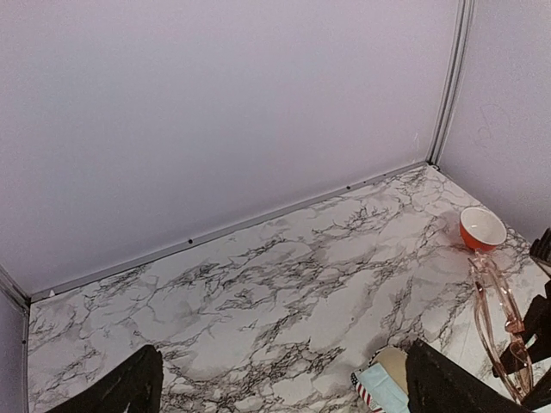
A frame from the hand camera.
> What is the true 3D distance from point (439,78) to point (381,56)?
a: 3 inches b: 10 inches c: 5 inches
b: 10 inches
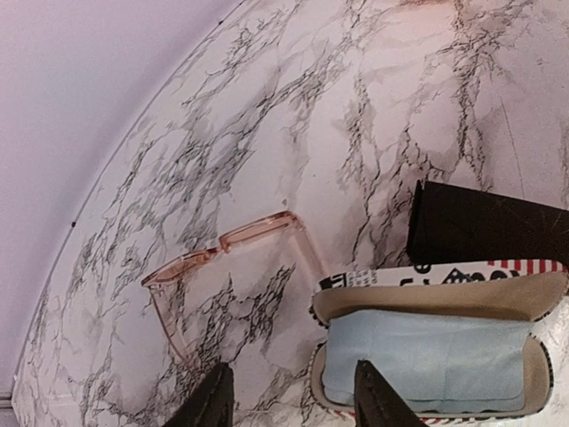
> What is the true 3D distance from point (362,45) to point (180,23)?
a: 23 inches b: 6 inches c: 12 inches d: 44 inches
c: 12 inches
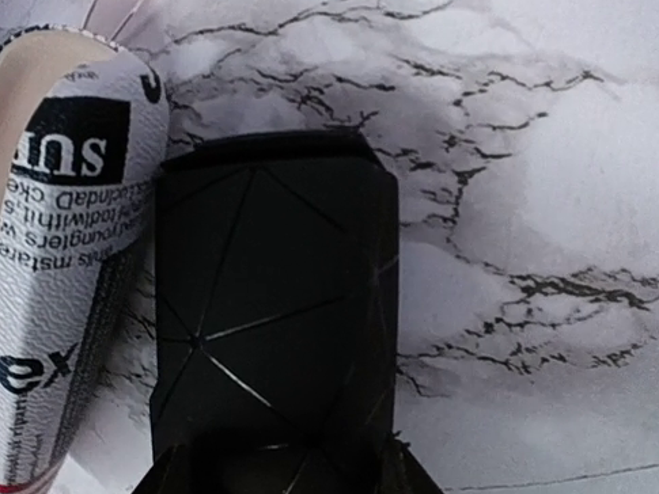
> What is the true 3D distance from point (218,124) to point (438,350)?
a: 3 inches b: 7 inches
a: 3 inches
